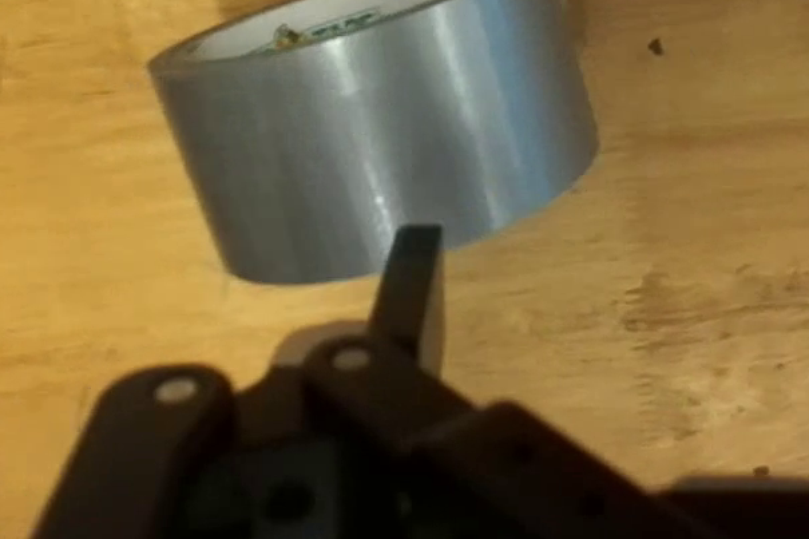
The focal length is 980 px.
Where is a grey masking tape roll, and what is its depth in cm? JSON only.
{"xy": [387, 143], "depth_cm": 19.8}
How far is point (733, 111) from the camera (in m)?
0.276
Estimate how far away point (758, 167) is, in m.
0.282
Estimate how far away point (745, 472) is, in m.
0.313
